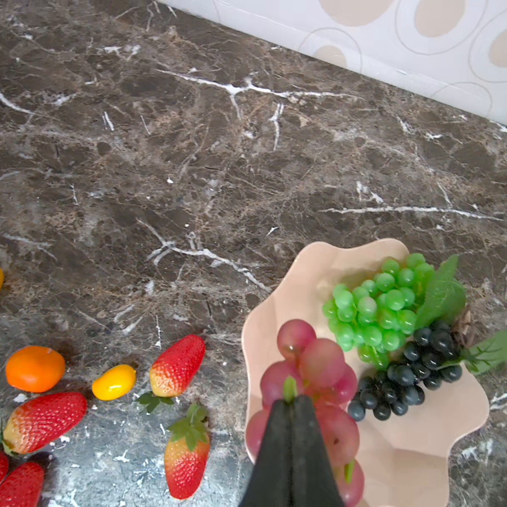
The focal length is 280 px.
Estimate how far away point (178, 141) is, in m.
0.360
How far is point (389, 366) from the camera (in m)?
0.321
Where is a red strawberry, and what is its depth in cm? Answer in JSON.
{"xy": [184, 456], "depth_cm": 26.0}
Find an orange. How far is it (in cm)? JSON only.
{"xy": [35, 366], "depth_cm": 25.2}
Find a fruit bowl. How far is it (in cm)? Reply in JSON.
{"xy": [407, 444], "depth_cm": 29.7}
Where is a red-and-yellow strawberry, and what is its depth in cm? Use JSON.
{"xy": [175, 366], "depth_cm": 27.6}
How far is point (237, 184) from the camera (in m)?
0.362
